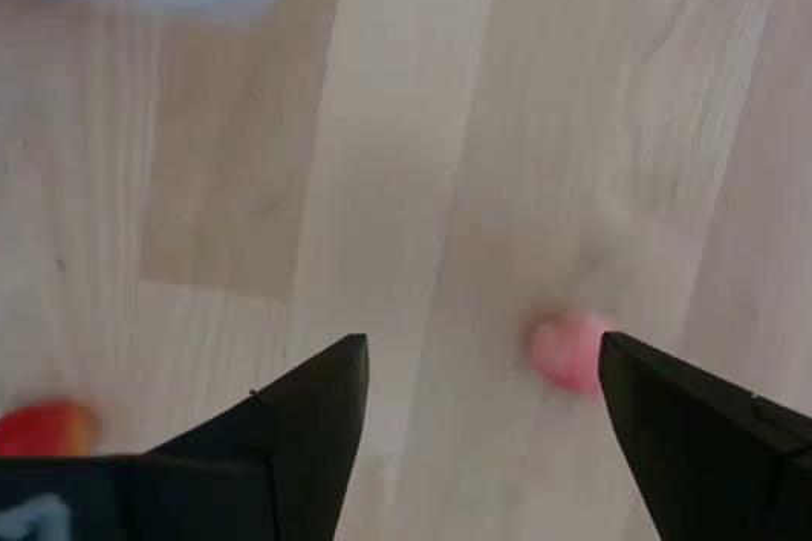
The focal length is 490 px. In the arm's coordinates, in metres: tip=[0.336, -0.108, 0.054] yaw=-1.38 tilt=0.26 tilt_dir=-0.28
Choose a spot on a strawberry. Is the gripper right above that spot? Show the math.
Strawberry: pixel (46, 428)
Spot straight below the gripper: (444, 299)
Offset right in the picture ≈ -0.128 m
Offset up in the picture ≈ -0.038 m
Picture right, in the arm's axes = (cos(yaw), sin(yaw)) = (cos(-1.38), sin(-1.38)) = (0.190, -0.982)
Picture up, in the arm's axes = (-sin(yaw), cos(yaw)) = (0.982, 0.190)
Move = offset right × picture right + offset up × picture up = -0.128 × (0.190, -0.982) + (-0.038) × (0.982, 0.190) = (-0.062, 0.118) m
Goal = tip + move = (0.336, -0.108) + (-0.062, 0.118) = (0.274, 0.010) m
Distance to move = √((-0.062)² + 0.118²) = 0.133 m
Lined up (within 0.02 m)? 0.133 ≥ 0.02, so no
